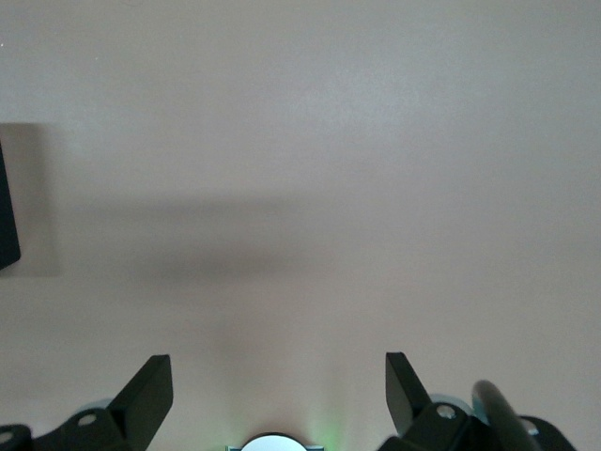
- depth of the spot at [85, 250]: 61.0 centimetres.
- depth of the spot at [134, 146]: 57.1 centimetres.
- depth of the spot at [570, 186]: 57.5 centimetres.
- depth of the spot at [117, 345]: 65.0 centimetres.
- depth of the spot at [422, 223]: 59.2 centimetres.
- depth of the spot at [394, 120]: 55.7 centimetres.
